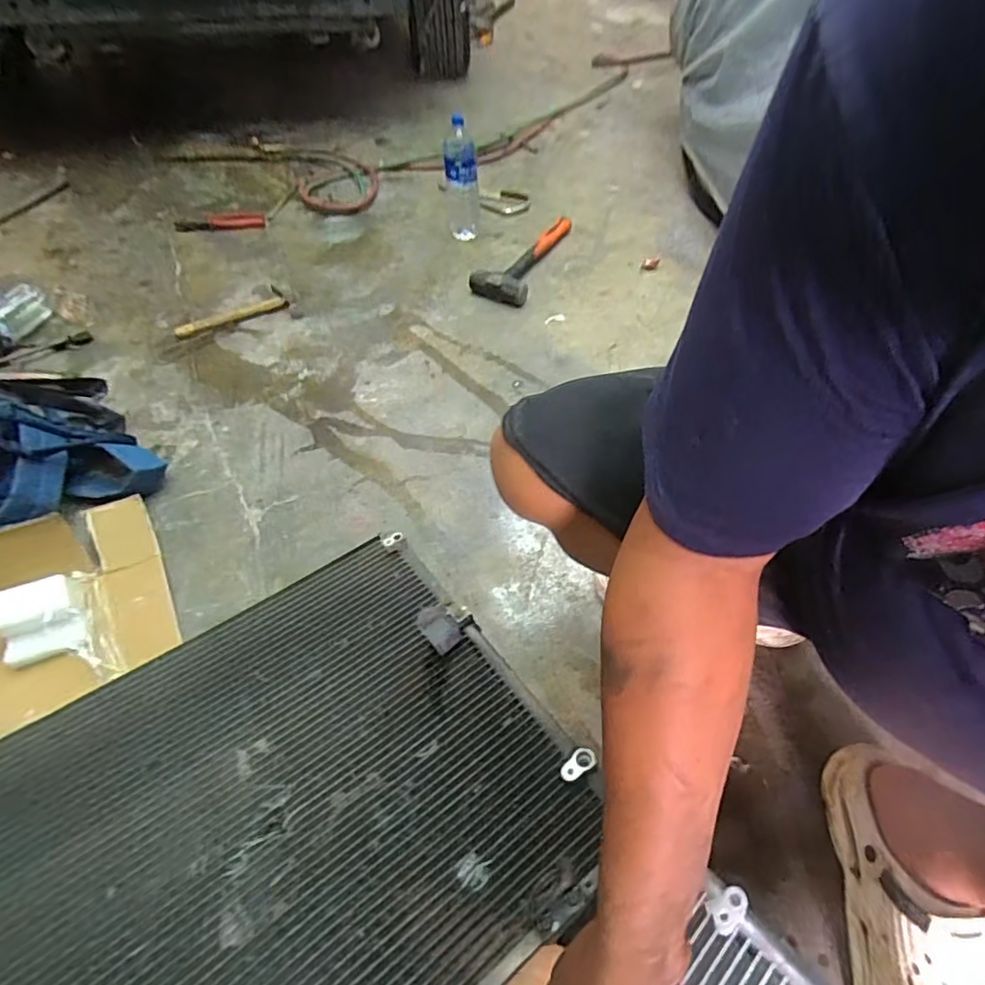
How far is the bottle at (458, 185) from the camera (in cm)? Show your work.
Endpoints: (458, 113), (464, 241)
True size ~ 31.3 cm
Apparent size = sqrt((464 - 458)**2 + (241 - 113)**2) = 128 px
Focal length ~ 530 px
Depth = focal length * true size / apparent size = 530 * 31.3 / 128 = 129.6 cm
